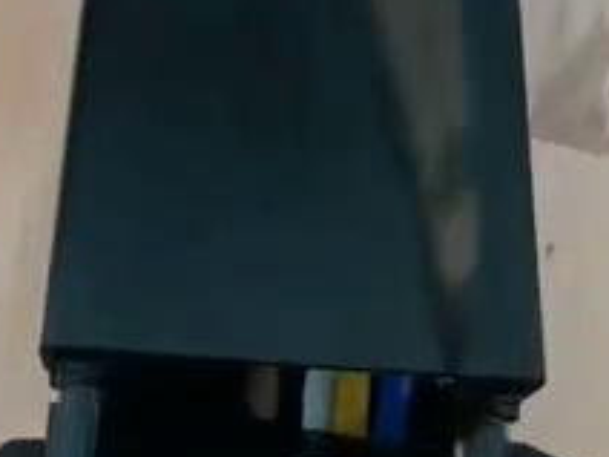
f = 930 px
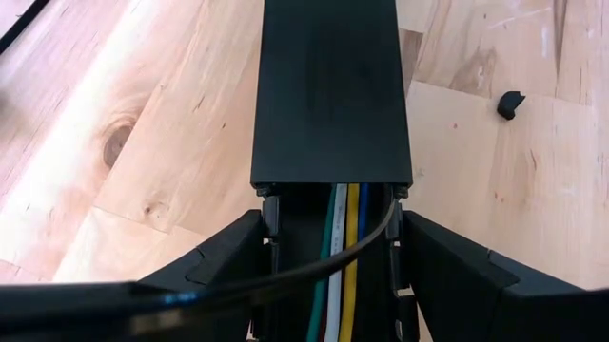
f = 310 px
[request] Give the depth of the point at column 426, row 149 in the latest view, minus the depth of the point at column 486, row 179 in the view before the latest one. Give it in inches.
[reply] 2 inches
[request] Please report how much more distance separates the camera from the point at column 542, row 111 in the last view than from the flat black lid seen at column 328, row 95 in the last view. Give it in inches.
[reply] 2 inches
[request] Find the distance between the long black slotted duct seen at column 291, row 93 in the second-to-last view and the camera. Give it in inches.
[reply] 4 inches
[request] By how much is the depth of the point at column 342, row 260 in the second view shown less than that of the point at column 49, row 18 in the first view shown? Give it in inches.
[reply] 3 inches
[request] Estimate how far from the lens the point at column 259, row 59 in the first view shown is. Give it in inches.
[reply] 4 inches
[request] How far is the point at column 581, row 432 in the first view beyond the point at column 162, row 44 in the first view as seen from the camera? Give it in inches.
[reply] 2 inches
